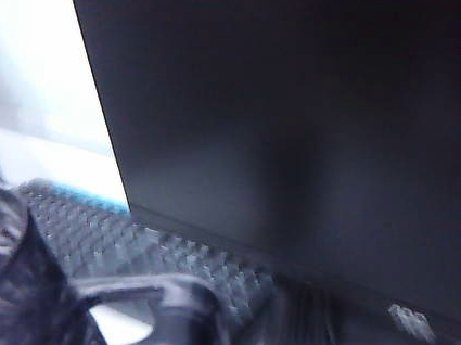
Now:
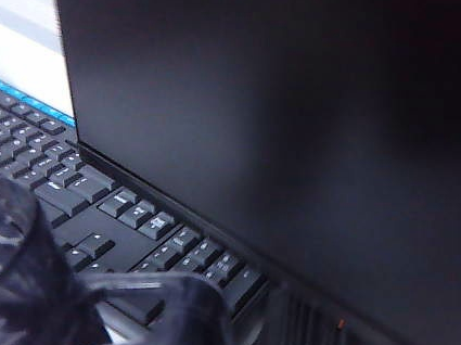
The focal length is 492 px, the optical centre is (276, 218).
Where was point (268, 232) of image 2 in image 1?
[249, 230]
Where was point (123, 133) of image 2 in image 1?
[152, 188]
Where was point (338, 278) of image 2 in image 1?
[296, 248]
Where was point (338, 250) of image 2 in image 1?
[289, 227]
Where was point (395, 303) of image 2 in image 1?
[331, 254]
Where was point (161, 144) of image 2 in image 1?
[175, 188]
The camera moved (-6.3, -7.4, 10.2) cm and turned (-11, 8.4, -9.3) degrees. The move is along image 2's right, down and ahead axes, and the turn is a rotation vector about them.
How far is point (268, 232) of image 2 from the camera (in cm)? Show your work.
Match in image 1: (249, 230)
Lens distortion: small
With the camera's turn undone = (249, 230) rotated by (11, -8.4, 9.3) degrees = (181, 124)
Shift in y = 124 - 232 = -108 px
Pixels from centre = 124 - 218 = -94 px
Depth = (focal length · move down - pixels from centre · move ahead) / shift = (492 · (-7.4) - (-94) · 10.2) / (-108) = (-3640.8 - (-958.8)) / (-108) = -2682 / (-108) = 24.8 cm
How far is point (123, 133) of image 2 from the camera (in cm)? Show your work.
Match in image 1: (152, 188)
Lens distortion: small
With the camera's turn undone = (152, 188) rotated by (11, -8.4, 9.3) degrees = (81, 59)
Shift in y = 59 - 133 = -74 px
Pixels from centre = 59 - 218 = -159 px
Depth = (focal length · move down - pixels from centre · move ahead) / shift = (492 · (-7.4) - (-159) · 10.2) / (-74) = (-3640.8 - (-1621.8)) / (-74) = -2019 / (-74) = 27.3 cm
